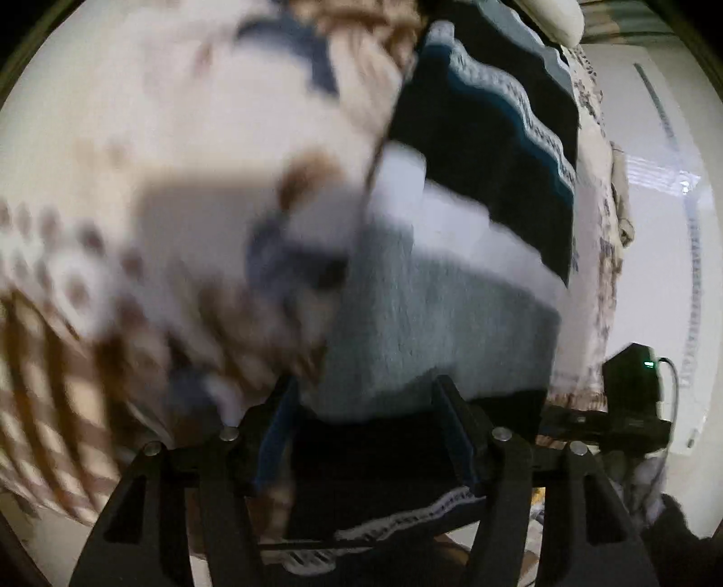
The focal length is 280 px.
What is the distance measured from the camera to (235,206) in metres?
0.09

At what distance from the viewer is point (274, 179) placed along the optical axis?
9.2 cm

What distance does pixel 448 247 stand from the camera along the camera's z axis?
0.422ft

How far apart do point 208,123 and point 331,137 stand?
0.05m

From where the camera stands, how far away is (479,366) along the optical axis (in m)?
0.15

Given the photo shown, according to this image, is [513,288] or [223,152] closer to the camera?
[223,152]

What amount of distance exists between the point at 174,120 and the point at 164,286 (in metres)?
0.06

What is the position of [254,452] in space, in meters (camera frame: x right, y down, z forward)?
(-0.032, 0.042, 0.068)

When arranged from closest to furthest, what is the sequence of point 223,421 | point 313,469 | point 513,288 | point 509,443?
1. point 509,443
2. point 223,421
3. point 313,469
4. point 513,288

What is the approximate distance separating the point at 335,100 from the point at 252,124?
3.9cm

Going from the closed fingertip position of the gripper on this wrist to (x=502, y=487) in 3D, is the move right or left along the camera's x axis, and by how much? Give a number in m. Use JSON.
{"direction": "right", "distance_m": 0.035}

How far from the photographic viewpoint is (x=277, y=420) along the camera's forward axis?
0.277 feet

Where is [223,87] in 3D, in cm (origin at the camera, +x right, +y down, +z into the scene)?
(-5.4, -8.4, 7.1)

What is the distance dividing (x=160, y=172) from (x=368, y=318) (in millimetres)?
101

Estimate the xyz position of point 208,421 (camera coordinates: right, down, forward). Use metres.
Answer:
(-0.061, 0.045, 0.091)

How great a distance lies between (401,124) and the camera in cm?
11.2

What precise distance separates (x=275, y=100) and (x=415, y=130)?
2.67 inches

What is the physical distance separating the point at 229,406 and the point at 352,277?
7.2cm

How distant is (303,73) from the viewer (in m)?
0.09

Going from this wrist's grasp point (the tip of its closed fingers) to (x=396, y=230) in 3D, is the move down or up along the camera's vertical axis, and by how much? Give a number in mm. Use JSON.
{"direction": "up", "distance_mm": 67}

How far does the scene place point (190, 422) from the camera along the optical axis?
0.09 meters

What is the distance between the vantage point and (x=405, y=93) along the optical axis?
4.31 inches

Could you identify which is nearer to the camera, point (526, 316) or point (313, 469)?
point (313, 469)

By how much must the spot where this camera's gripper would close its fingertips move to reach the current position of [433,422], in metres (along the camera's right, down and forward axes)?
(0.038, 0.029, 0.009)

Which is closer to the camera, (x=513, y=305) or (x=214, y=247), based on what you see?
(x=214, y=247)

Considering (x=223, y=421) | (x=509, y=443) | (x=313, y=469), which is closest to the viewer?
(x=509, y=443)

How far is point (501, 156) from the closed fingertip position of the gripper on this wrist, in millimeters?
153
